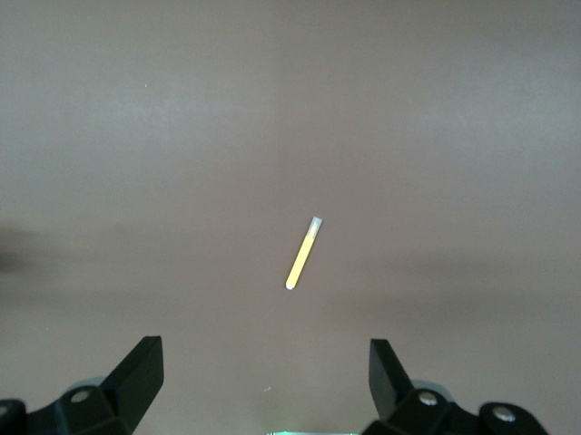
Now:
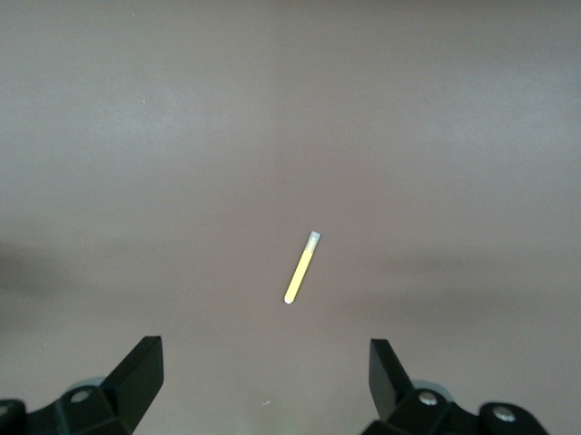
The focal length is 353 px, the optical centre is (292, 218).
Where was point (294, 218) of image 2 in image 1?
[296, 204]
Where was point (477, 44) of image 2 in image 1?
[482, 28]
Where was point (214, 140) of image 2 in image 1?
[216, 125]
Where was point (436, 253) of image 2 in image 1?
[438, 239]
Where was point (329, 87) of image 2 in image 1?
[332, 71]
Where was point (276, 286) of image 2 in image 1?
[277, 273]
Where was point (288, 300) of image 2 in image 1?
[289, 286]
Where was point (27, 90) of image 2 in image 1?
[29, 73]
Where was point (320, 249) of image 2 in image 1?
[322, 235]
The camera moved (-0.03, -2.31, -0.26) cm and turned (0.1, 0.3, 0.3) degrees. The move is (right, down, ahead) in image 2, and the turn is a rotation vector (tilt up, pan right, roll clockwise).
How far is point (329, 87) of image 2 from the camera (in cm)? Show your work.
Same point in image 1: (332, 71)
Lens distortion: small
Without the rotation = (332, 71) rotated by (-0.1, -0.3, -0.3) degrees = (329, 72)
Parallax in y = 72 - 87 = -15 px
Pixels from centre = 72 - 218 = -146 px
Depth = (focal length · move down - pixels from centre · move ahead) / parallax = (353 · (-2.31) - (-146) · (-0.26)) / (-15) = (-815.43 - 37.96) / (-15) = -853.39 / (-15) = 56.9 cm
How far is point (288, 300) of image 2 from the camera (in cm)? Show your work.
Same point in image 1: (289, 286)
Lens distortion: small
Without the rotation = (289, 286) rotated by (-0.1, -0.3, -0.3) degrees = (288, 287)
Parallax in y = 287 - 300 = -13 px
Pixels from centre = 287 - 218 = 69 px
Depth = (focal length · move down - pixels from centre · move ahead) / parallax = (353 · (-2.31) - 69 · (-0.26)) / (-13) = (-815.43 - (-17.94)) / (-13) = -797.49 / (-13) = 61.3 cm
